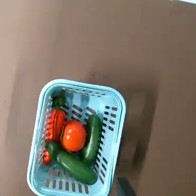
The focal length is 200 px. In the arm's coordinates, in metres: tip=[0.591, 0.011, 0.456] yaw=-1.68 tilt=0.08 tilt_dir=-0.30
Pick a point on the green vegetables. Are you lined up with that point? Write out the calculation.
Green vegetables: pixel (74, 165)
Going straight down, the gripper lands at: (65, 122)
Offset right in the picture ≈ 0.024 m
Offset up in the picture ≈ -0.108 m
Picture right, in the arm's axes = (cos(yaw), sin(yaw)) = (cos(-1.68), sin(-1.68)) = (-0.109, -0.994)
Picture up, in the arm's axes = (-sin(yaw), cos(yaw)) = (0.994, -0.109)
Move = offset right × picture right + offset up × picture up = 0.024 × (-0.109, -0.994) + (-0.108) × (0.994, -0.109) = (-0.110, -0.012) m
Target = tip + move = (0.591, 0.011) + (-0.110, -0.012) = (0.481, -0.001) m
Length of the move = √((-0.110)² + (-0.012)²) = 0.111 m
Lined up (within 0.02 m)? 0.111 ≥ 0.02, so no
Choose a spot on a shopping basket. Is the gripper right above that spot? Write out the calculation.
Shopping basket: pixel (111, 139)
Going straight down, the gripper lands at: (65, 122)
Offset right in the picture ≈ 0.113 m
Offset up in the picture ≈ -0.035 m
Picture right, in the arm's axes = (cos(yaw), sin(yaw)) = (cos(-1.68), sin(-1.68)) = (-0.109, -0.994)
Picture up, in the arm's axes = (-sin(yaw), cos(yaw)) = (0.994, -0.109)
Move = offset right × picture right + offset up × picture up = 0.113 × (-0.109, -0.994) + (-0.035) × (0.994, -0.109) = (-0.047, -0.109) m
Target = tip + move = (0.591, 0.011) + (-0.047, -0.109) = (0.544, -0.098) m
Length of the move = √((-0.047)² + (-0.109)²) = 0.119 m
Lined up (within 0.02 m)? 0.119 ≥ 0.02, so no
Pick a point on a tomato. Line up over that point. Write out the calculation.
Tomato: pixel (73, 136)
Going straight down, the gripper lands at: (65, 122)
Offset right in the picture ≈ 0.023 m
Offset up in the picture ≈ -0.032 m
Picture right, in the arm's axes = (cos(yaw), sin(yaw)) = (cos(-1.68), sin(-1.68)) = (-0.109, -0.994)
Picture up, in the arm's axes = (-sin(yaw), cos(yaw)) = (0.994, -0.109)
Move = offset right × picture right + offset up × picture up = 0.023 × (-0.109, -0.994) + (-0.032) × (0.994, -0.109) = (-0.034, -0.019) m
Target = tip + move = (0.591, 0.011) + (-0.034, -0.019) = (0.557, -0.008) m
Length of the move = √((-0.034)² + (-0.019)²) = 0.039 m
Lined up already (within 0.02 m)? 0.039 ≥ 0.02, so no
